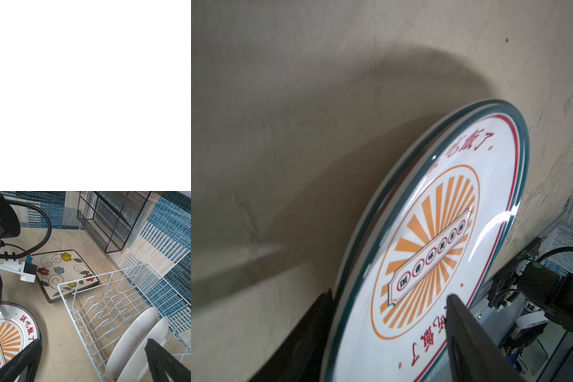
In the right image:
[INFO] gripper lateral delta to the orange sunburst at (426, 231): right by 21 mm
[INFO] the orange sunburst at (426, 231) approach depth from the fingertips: 44 mm
